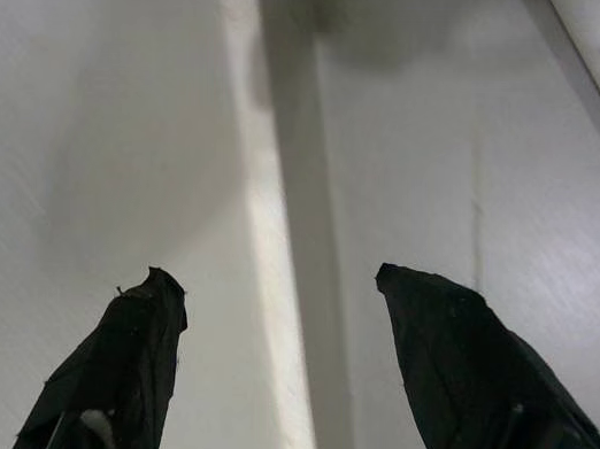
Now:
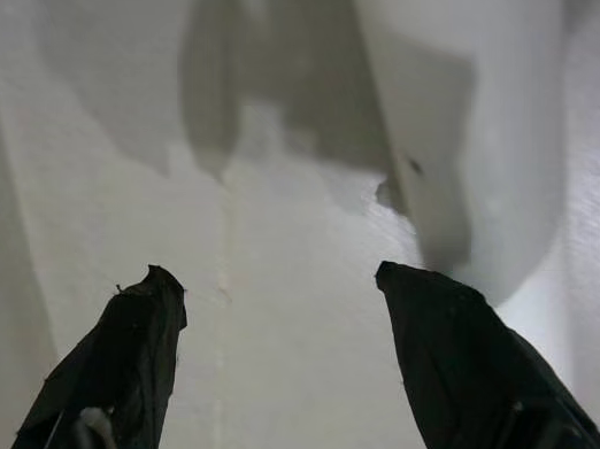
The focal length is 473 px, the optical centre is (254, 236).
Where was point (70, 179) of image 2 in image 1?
[370, 157]
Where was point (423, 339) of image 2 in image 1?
on the gripper
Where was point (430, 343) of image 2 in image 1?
on the gripper
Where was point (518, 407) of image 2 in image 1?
on the gripper
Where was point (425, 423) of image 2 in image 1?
on the gripper
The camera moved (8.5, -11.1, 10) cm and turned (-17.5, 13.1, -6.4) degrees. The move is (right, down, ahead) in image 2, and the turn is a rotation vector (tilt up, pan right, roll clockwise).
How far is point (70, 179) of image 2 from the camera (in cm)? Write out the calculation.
Match in image 1: (370, 157)
Lens distortion: small
With the camera's turn undone = (370, 157) rotated by (17.5, -13.1, 6.4) degrees = (282, 9)
Parallax in x = 282 − 70 = 212 px
Pixels from centre = 282 − 254 = 28 px
Depth = (focal length × move right − pixels from centre × move ahead) / parallax = (473 × 8.5 − 28 × 10) / 212 = (4020.5 − 280) / 212 = 3740.5 / 212 = 17.6 cm
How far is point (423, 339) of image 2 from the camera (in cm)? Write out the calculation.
Match in image 1: it moves with the camera, so can't triangulate
Depth ≈ 8.3 cm
